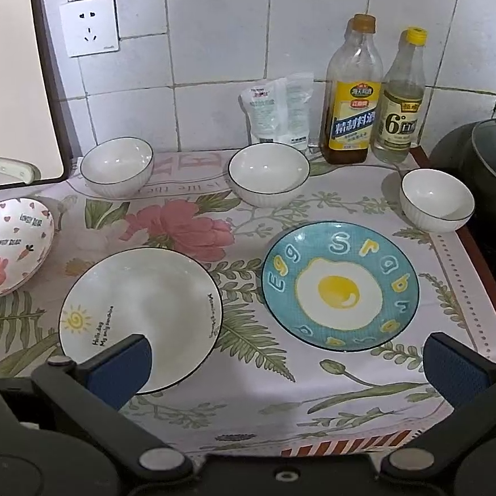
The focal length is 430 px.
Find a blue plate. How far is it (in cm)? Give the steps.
Position in the image: (338, 285)
Edge pixels: (263, 286), (417, 286)
Apparent size = 417 - 263 = 154 px
Real size ≈ 20.4 cm
Distance = focal length · real size / apparent size = 430 · 20.4 / 154 = 57.0 cm
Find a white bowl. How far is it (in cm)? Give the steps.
Position in the image: (269, 175)
Edge pixels: (229, 175), (308, 175)
Apparent size = 308 - 229 = 79 px
Real size ≈ 12.0 cm
Distance = focal length · real size / apparent size = 430 · 12.0 / 79 = 65.3 cm
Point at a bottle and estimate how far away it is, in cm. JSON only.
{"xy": [354, 70], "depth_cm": 60.4}
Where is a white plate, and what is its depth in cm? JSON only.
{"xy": [155, 293], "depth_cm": 51.5}
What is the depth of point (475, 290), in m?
0.569
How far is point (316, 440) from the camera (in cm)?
53.2
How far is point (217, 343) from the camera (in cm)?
49.5
